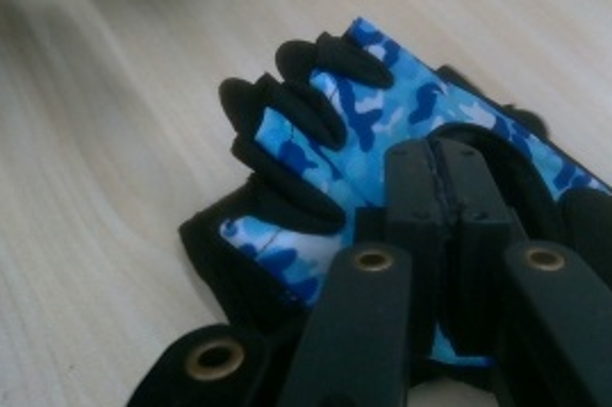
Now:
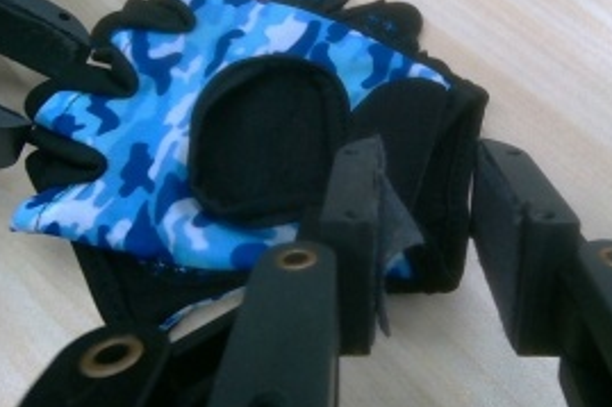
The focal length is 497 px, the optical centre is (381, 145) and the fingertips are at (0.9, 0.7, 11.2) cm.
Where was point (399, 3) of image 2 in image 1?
[528, 112]
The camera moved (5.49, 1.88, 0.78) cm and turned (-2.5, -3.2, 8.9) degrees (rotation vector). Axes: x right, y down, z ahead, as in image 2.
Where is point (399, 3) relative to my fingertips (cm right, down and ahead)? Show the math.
Same point in image 1: (528, 112)
Lens distortion: small
With the camera's turn undone = (528, 112) rotated by (2.5, 3.2, -8.9) degrees = (551, 64)
Disparity in x = 551 − 399 = 152 px
Pixels from centre = 551 − 381 = 170 px
Depth = (focal length × move right − pixels from centre × move ahead) / disparity = (497 × 5.49 − 170 × 0.78) / 152 = (2728.53 − 132.6) / 152 = 2595.93 / 152 = 17.1 cm
Right of the camera = (x − centre x) × depth / focal length = (399 − 381) × 17.1 / 497 = 0.6 cm
Down from the camera = (y − centre y) × depth / focal length = (3 − 145) × 17.1 / 497 = -4.9 cm
Offset = (right, down, depth) − fingertips = (0.6, -4.9, 17.1) − (0.9, 0.7, 11.2) = (-0.3, -5.6, 5.9) cm
Between the fingers? no
